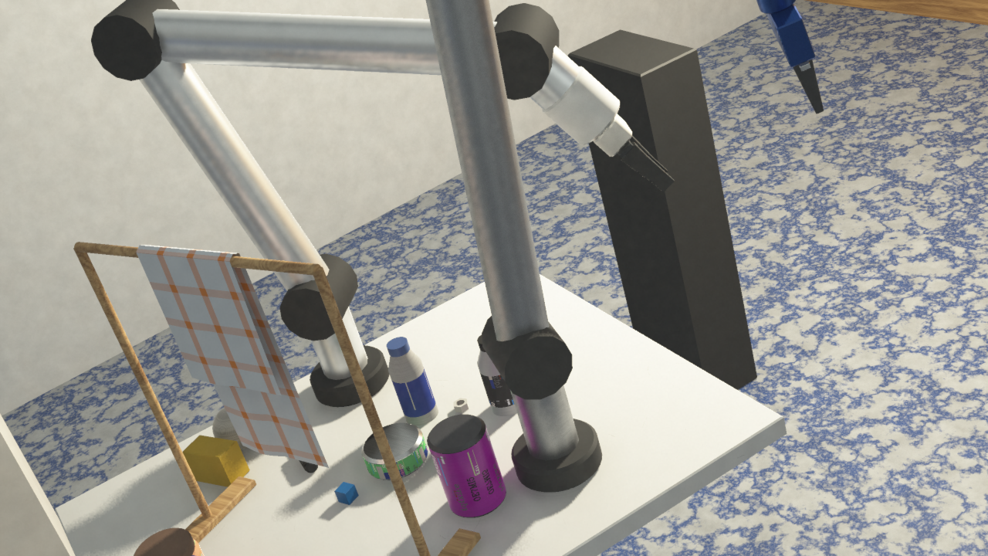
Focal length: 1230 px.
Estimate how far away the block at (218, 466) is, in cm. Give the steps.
True size ≈ 7.9 cm
Opposite edges: (204, 436), (228, 486)
Size in pixels = √((228 - 204)² + (486 - 436)²) = 55 px
Depth = focal length · true size / size in pixels = 1230 · 7.9 / 55 = 176.7 cm
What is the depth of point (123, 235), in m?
4.06
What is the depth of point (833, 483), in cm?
274.0
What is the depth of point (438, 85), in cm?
456.5
